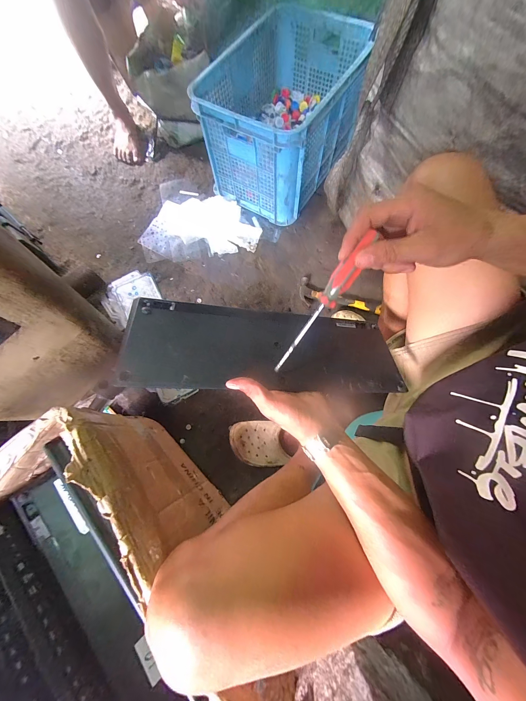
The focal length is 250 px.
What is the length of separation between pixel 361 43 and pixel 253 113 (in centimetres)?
36.2

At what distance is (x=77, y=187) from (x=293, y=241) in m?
0.820

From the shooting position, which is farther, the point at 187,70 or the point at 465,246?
the point at 187,70

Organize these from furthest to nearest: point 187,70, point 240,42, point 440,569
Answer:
point 187,70, point 240,42, point 440,569

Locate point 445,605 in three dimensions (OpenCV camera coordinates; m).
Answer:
(0.174, 0.244, 0.241)

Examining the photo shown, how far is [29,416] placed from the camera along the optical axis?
57.7 cm

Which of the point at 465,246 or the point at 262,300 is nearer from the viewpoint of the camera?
the point at 465,246

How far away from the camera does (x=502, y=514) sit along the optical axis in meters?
0.214

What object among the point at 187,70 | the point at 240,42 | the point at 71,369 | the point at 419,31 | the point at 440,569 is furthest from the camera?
the point at 187,70

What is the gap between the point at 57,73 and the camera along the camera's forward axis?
1.009 meters

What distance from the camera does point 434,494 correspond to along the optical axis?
27.1cm

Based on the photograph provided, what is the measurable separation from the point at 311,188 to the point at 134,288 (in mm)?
683

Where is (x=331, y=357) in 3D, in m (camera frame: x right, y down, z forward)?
(0.106, 0.011, 0.393)

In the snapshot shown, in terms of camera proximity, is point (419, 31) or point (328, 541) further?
point (419, 31)

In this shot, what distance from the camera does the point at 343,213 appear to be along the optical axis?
839 mm

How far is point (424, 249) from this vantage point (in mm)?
230

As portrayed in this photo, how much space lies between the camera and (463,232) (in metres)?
0.225

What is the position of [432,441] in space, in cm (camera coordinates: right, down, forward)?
(21.0, 11.3, 31.4)

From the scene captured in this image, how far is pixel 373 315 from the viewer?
78.8cm

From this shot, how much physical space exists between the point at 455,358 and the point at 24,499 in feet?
2.362

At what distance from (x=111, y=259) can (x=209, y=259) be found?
0.328 meters

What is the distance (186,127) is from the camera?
951 millimetres

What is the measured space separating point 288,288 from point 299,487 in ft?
1.981
